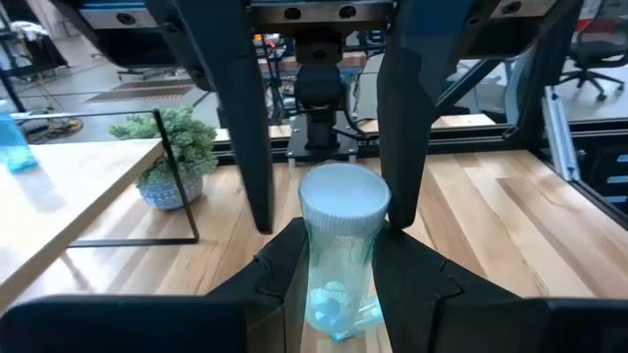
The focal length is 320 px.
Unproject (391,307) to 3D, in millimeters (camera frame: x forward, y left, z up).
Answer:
(85, -20, -35)

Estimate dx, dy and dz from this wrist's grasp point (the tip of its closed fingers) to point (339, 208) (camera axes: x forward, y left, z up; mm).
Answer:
(-21, 4, 11)

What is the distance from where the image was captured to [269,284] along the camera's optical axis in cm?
6.2

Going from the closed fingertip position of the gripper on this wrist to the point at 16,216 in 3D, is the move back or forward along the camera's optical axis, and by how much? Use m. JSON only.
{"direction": "forward", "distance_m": 0.120}

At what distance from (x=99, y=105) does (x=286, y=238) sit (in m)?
4.61

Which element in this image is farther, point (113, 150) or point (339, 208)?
point (113, 150)

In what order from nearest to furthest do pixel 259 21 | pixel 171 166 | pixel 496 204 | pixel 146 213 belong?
pixel 259 21, pixel 171 166, pixel 496 204, pixel 146 213

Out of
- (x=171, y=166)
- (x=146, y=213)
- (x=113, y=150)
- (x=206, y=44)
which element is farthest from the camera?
(x=146, y=213)

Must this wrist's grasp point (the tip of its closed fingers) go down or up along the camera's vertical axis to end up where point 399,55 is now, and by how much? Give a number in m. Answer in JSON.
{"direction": "up", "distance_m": 0.056}

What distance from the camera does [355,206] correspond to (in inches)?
3.53

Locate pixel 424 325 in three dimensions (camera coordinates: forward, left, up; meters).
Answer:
(0.067, -0.023, -0.031)

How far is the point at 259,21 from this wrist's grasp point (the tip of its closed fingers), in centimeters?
8.7

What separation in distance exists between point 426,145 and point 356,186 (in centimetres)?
2.4

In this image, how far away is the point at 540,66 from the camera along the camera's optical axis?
0.49 m

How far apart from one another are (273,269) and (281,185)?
1.488 ft

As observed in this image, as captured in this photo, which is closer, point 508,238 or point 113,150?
point 113,150

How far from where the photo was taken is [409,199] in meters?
0.10

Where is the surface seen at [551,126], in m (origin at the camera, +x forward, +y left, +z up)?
(0.492, -0.369, 0.083)

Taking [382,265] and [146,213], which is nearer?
[382,265]

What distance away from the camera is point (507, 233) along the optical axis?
0.38 meters

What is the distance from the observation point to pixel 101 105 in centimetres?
378.1

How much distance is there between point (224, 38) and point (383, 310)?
0.09m

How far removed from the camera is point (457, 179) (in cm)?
49.3

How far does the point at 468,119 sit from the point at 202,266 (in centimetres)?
60.0

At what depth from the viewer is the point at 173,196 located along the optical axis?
46.0cm

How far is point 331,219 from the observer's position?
0.09m

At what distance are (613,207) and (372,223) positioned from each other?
48.5cm
